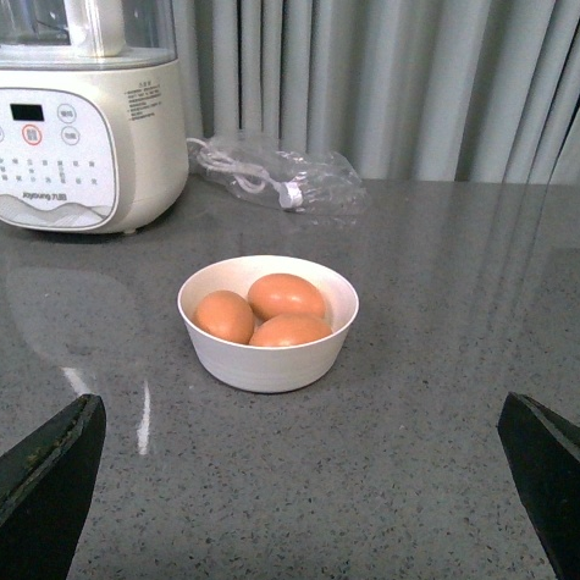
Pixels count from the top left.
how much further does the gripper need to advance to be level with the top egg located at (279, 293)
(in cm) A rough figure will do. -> 22 cm
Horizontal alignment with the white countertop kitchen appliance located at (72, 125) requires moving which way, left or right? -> Left
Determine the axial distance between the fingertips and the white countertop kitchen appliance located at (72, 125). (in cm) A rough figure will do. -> 37 cm
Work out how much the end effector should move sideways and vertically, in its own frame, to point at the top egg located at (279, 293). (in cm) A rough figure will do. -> Right 1 cm and down 10 cm
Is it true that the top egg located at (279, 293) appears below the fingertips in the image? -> No
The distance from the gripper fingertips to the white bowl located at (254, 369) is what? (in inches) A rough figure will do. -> 7 in
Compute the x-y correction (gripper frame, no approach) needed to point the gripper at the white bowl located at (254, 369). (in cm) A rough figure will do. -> Left 1 cm and down 11 cm
